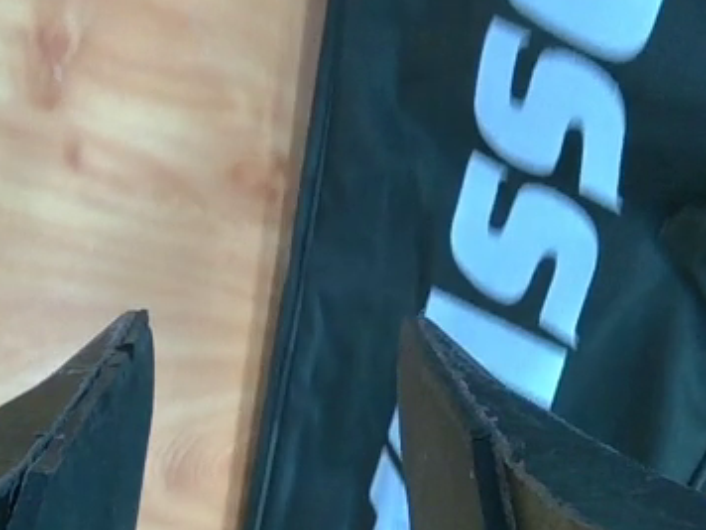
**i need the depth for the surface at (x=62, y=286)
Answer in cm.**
27.0 cm

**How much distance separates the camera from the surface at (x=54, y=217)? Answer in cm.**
26.7 cm

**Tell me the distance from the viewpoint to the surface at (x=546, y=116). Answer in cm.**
25.7 cm

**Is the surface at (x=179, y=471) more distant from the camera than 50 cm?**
No

